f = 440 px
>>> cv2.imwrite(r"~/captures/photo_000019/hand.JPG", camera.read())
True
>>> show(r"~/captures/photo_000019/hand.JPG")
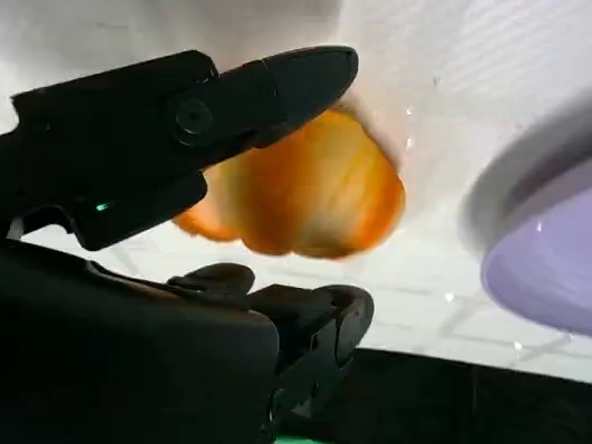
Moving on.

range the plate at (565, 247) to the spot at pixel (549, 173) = 2.5 inches
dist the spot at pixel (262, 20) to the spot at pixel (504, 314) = 10.9 inches
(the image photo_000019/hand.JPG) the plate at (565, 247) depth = 8.6 inches
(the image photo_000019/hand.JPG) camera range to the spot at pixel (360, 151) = 6.3 inches
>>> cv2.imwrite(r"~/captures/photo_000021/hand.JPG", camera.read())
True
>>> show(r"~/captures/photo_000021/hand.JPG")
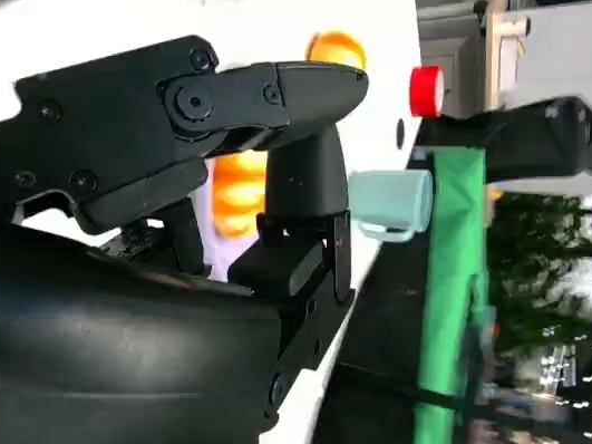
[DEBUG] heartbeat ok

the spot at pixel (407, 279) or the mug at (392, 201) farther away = the spot at pixel (407, 279)
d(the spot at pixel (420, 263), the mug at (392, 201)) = 20.2 inches
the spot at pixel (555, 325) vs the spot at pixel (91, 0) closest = the spot at pixel (91, 0)
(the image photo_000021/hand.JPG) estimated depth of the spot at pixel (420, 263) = 39.7 inches
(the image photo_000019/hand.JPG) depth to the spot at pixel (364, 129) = 6.3 inches
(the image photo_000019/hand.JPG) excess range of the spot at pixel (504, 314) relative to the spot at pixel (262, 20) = 7.3 inches
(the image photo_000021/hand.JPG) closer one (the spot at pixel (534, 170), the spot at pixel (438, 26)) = the spot at pixel (534, 170)
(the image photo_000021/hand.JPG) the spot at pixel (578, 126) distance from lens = 50.1 inches
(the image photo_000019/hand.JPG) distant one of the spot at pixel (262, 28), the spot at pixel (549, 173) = the spot at pixel (549, 173)
